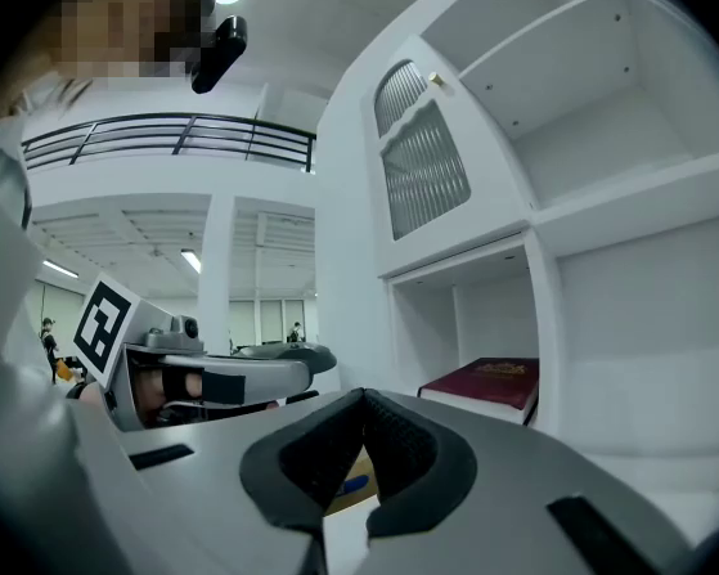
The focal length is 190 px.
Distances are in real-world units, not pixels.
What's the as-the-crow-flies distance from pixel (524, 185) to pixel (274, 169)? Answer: 216.5 centimetres.
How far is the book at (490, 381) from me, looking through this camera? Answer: 25.1 centimetres.
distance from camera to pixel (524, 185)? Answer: 19.8 centimetres.
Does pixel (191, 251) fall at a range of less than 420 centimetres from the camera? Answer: Yes.
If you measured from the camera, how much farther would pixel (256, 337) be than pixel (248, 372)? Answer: 429.2 centimetres.
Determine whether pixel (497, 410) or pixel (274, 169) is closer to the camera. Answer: Pixel (497, 410).
